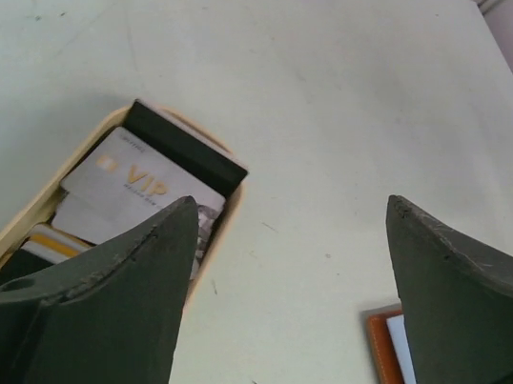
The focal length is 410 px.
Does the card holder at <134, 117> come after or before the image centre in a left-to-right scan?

before

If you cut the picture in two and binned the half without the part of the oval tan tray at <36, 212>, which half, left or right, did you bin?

right

